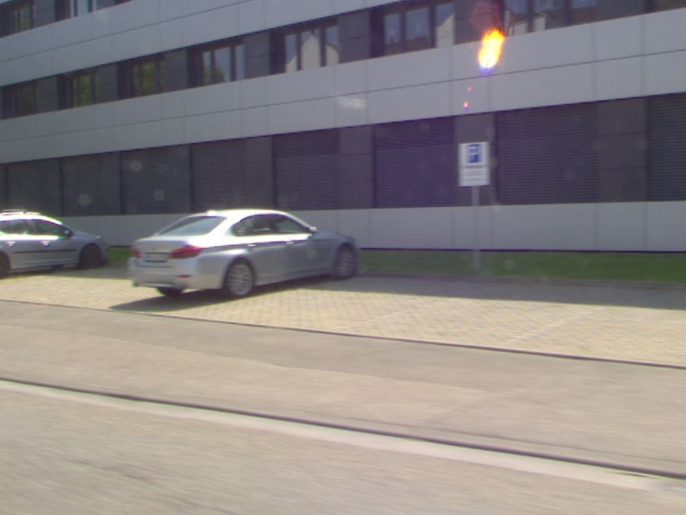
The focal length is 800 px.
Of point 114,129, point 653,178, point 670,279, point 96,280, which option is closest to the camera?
point 670,279

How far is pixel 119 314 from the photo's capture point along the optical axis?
42.8 ft

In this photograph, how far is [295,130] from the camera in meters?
24.2

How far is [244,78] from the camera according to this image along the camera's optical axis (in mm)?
29240

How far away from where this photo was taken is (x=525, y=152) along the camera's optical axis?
19385 mm

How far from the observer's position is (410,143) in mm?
21652

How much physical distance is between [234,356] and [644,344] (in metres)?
4.58

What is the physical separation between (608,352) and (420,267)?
344 inches

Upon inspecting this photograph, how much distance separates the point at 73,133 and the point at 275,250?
65.7 feet

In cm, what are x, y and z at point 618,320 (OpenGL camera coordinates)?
(356, -78, -1006)

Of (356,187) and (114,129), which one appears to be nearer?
(356,187)

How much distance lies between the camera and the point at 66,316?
1307 centimetres

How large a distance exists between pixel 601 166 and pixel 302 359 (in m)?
11.5

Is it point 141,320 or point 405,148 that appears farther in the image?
point 405,148

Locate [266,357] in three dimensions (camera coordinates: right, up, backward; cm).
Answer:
(-83, -107, -915)

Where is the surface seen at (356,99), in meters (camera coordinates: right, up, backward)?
(0.41, 4.27, -22.54)

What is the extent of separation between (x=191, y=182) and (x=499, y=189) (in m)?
11.9

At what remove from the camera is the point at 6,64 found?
3506 centimetres

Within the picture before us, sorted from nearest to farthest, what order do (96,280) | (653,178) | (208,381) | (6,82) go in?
(208,381), (653,178), (96,280), (6,82)

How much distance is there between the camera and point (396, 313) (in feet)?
38.0

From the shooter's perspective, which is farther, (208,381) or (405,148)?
(405,148)

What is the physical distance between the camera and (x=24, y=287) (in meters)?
18.0

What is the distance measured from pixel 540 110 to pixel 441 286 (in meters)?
6.64
